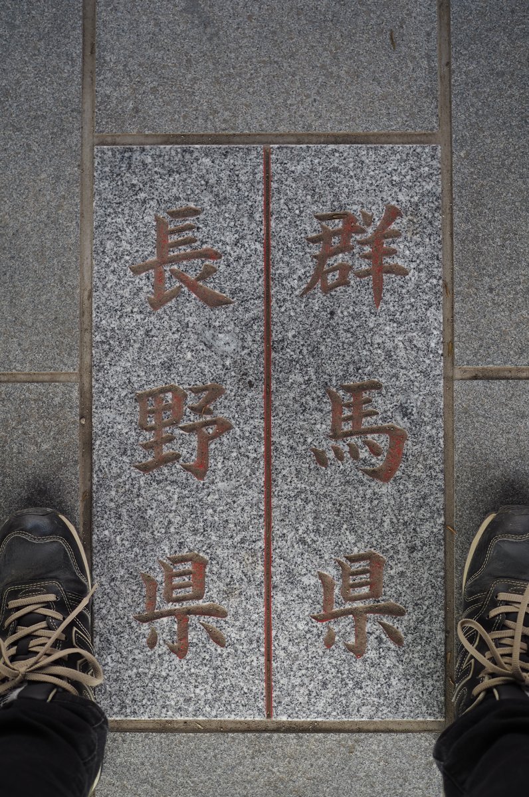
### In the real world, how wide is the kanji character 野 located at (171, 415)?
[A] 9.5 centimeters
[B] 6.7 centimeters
[A]

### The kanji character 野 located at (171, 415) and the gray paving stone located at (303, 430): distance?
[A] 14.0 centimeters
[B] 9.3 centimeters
[A]

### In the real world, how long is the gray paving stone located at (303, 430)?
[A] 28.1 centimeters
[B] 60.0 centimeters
[B]

